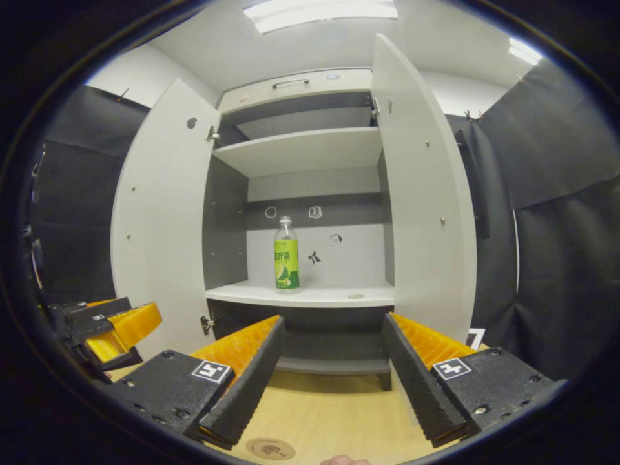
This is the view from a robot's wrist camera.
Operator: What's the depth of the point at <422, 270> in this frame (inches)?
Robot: 9.2 in
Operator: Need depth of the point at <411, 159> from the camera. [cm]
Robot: 24.1 cm
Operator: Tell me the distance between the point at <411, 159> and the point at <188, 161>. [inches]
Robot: 18.7 in
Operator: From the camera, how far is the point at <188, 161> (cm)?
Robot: 41.4 cm
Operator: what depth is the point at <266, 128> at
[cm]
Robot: 62.7 cm
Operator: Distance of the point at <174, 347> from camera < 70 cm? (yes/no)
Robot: Yes
